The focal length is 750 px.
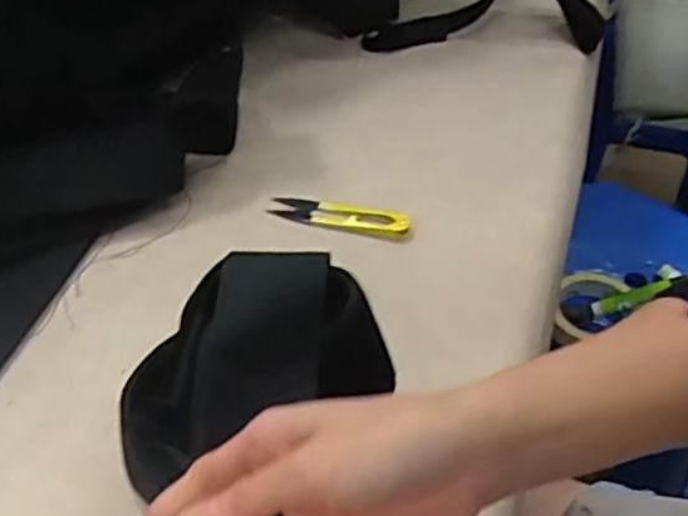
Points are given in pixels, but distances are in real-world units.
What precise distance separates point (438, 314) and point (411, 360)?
45 millimetres

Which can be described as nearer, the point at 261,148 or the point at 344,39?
the point at 261,148

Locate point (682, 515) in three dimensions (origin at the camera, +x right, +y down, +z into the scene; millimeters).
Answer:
(223, 170, 494)

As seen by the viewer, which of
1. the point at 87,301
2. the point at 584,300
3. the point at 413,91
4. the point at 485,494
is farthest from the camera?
the point at 584,300

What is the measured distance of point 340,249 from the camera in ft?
1.73

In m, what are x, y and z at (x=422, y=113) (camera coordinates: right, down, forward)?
(0.065, -0.120, 0.642)

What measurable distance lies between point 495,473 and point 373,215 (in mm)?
280

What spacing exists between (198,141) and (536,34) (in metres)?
0.34

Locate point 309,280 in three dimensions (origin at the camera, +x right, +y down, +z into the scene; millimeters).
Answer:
(-16, 11, 350)

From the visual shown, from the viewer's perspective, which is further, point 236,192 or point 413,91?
point 413,91

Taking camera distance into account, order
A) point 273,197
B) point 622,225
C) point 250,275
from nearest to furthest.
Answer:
point 250,275 → point 273,197 → point 622,225

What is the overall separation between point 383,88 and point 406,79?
2.4cm

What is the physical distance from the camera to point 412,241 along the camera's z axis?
1.732 feet

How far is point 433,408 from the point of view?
282mm

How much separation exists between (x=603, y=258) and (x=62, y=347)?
716mm

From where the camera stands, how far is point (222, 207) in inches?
21.94

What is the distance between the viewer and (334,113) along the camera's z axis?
63.5cm

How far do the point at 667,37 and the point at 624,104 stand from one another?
0.12m

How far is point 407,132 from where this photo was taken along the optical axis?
2.018 feet

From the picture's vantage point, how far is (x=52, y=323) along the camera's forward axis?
479 millimetres

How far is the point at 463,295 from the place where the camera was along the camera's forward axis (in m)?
0.50

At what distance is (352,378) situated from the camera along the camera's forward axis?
1.144ft

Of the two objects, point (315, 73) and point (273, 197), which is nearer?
point (273, 197)
